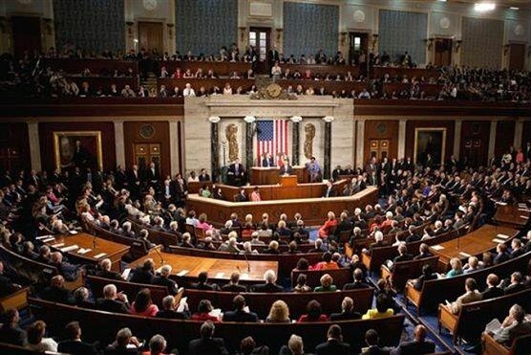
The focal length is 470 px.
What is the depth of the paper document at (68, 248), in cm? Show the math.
Edges: (60, 250), (78, 246)
Real size ≈ 38.1 cm
Size in pixels = √((78 − 60)² + (250 − 246)²) = 18 px
Distance from the camera = focal length × real size / size in pixels = 470 × 38.1 / 18 = 994.8 cm
